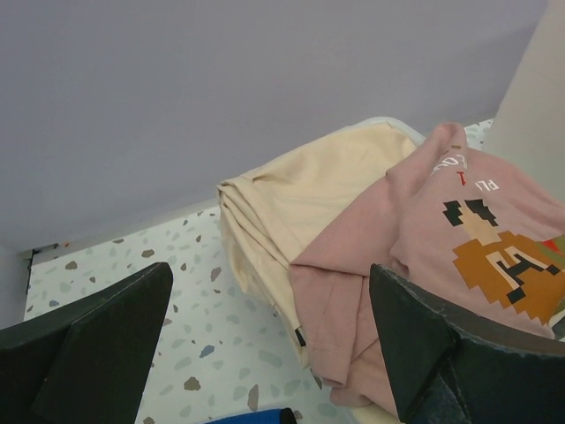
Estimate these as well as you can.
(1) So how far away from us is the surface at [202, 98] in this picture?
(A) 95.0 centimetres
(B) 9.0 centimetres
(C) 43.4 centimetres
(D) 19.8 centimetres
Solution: C
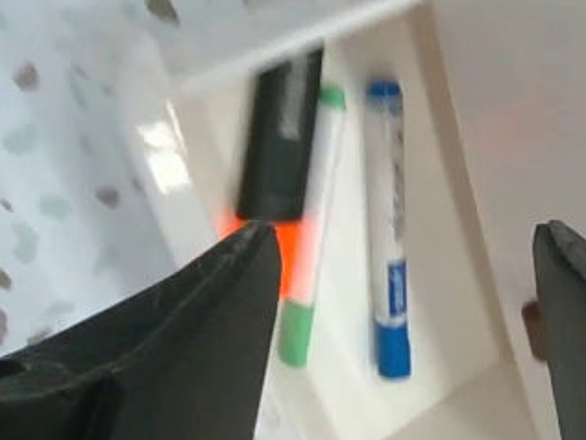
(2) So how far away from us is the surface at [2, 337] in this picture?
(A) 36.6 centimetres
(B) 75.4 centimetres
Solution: A
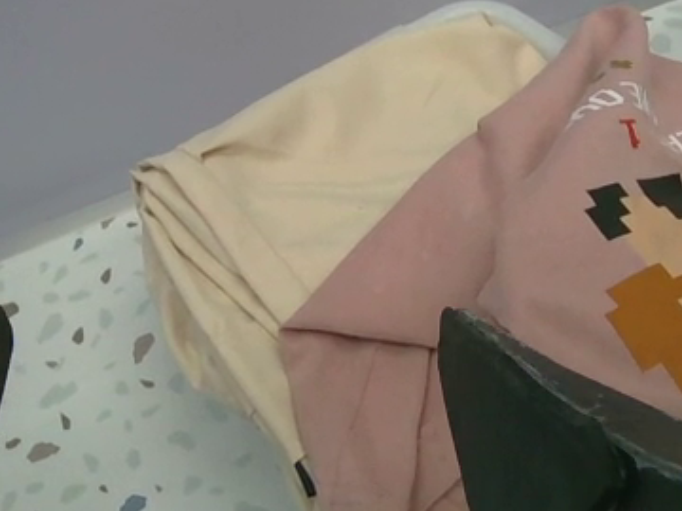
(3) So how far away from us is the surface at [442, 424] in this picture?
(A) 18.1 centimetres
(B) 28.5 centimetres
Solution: B
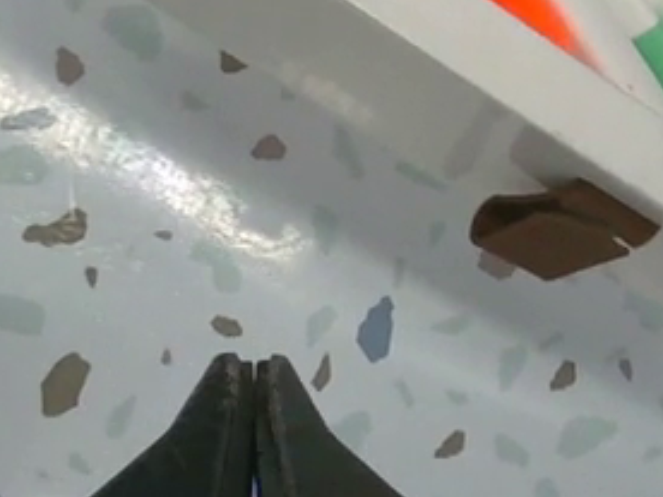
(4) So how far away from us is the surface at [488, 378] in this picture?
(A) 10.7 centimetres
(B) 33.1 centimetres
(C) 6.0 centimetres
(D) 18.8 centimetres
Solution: B
